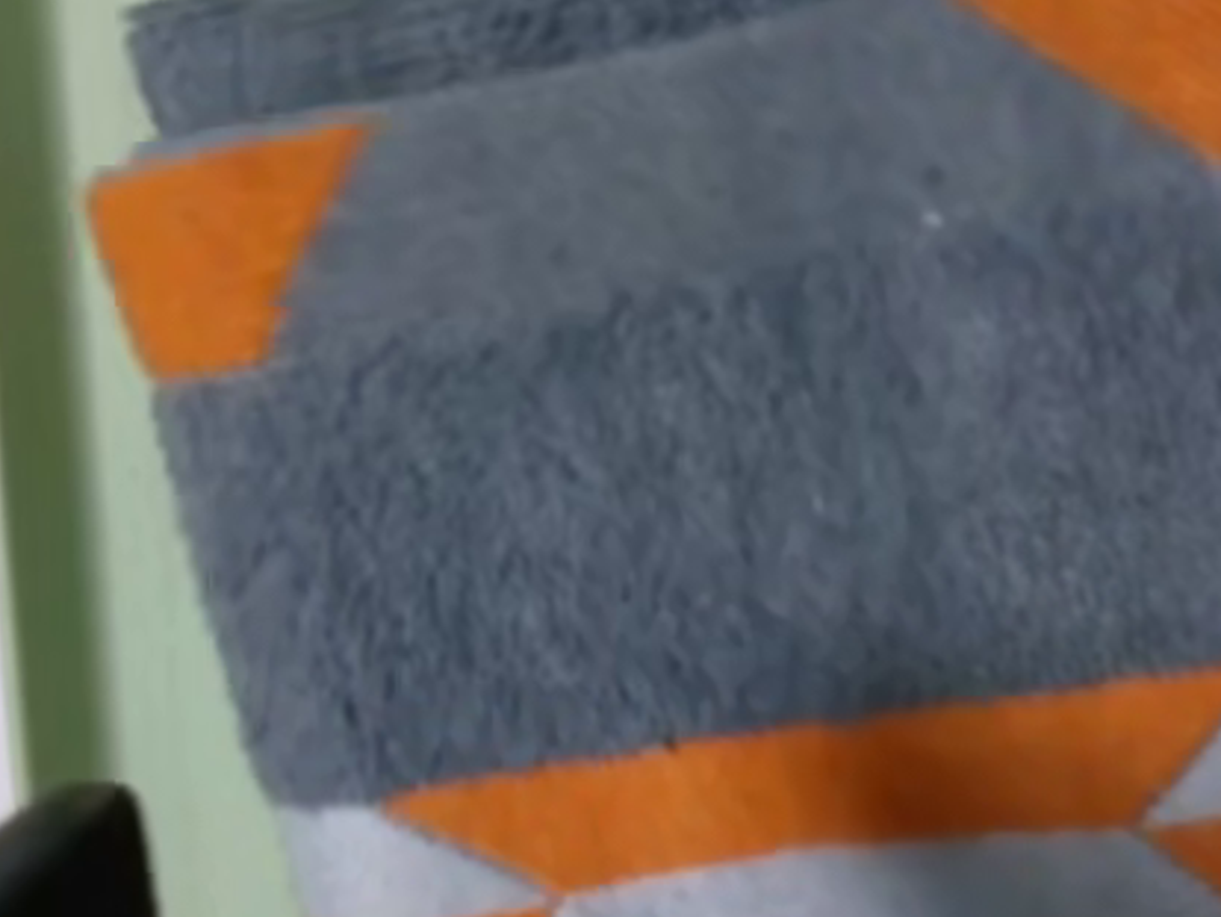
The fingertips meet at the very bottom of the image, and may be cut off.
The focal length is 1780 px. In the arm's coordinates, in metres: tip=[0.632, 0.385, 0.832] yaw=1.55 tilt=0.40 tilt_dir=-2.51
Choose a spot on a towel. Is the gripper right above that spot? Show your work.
Towel: at (942, 558)
Spot straight below the gripper: (971, 709)
Offset right in the picture ~ -0.002 m
Offset up in the picture ~ 0.016 m
Picture right, in the arm's axes = (cos(yaw), sin(yaw)) = (cos(1.55), sin(1.55)) = (0.021, 1.000)
Picture up, in the arm's axes = (-sin(yaw), cos(yaw)) = (-1.000, 0.021)
Move = offset right * picture right + offset up * picture up = -0.002 * (0.021, 1.000) + 0.016 * (-1.000, 0.021) = (-0.016, -0.002) m
Target = tip + move = (0.632, 0.385) + (-0.016, -0.002) = (0.616, 0.383) m
Distance to move = sqrt((-0.016)**2 + (-0.002)**2) = 0.016 m
Lined up (within 0.02 m)? 0.016 < 0.02, so yes
